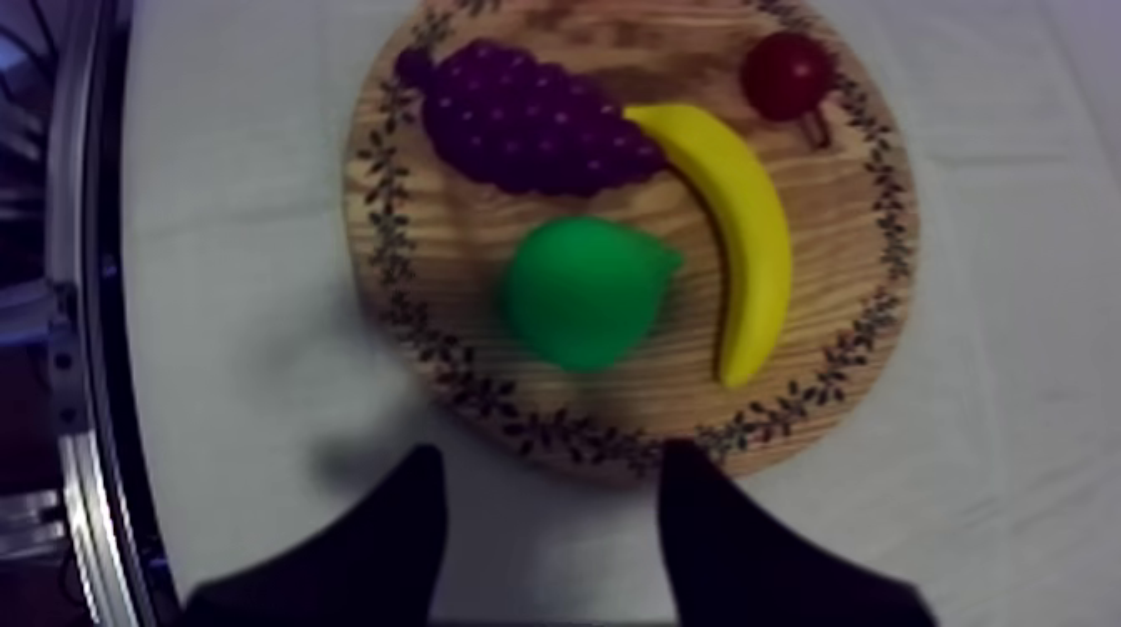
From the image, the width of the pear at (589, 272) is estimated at 60 mm.
